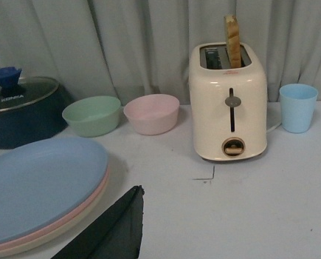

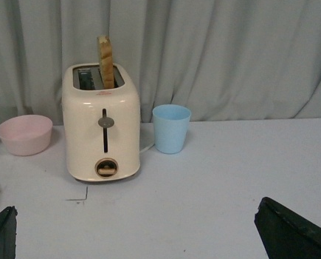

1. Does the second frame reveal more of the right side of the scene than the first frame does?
yes
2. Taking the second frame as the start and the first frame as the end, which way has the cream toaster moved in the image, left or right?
right
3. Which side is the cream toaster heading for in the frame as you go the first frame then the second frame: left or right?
left
